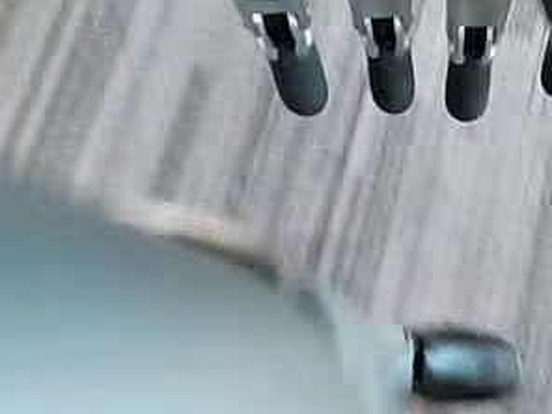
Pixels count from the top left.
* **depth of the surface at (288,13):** 13 cm
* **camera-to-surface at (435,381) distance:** 47 cm
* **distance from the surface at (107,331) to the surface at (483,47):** 11 cm
